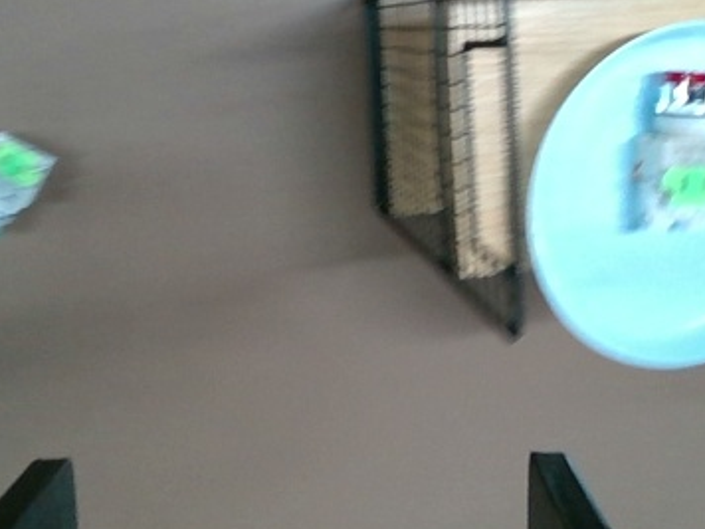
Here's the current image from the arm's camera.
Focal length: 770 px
1. How far should you strafe to line up with the plate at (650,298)? No need to be exact.
Right 170 mm
2. how far forward must the claw go to be level with the plate
No need to be exact.
249 mm
